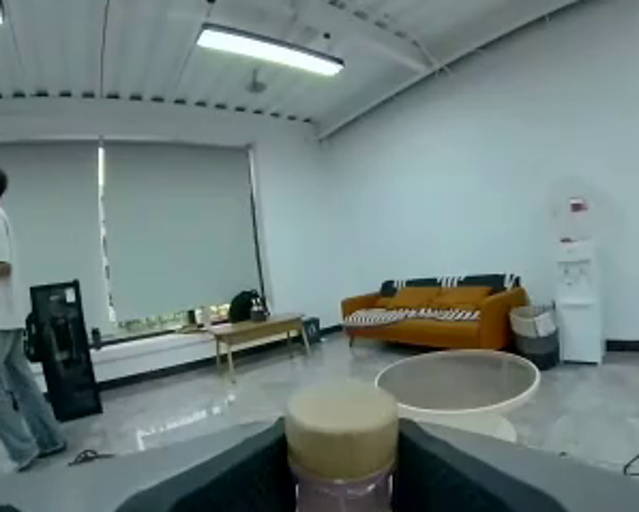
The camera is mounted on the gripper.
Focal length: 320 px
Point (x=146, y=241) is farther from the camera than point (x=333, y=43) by 70 centimeters.
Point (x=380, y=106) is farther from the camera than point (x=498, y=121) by 113 centimeters.
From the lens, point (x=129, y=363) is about 294 centimeters away.
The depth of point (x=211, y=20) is 219 centimeters.
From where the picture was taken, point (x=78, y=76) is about 246 centimeters away.
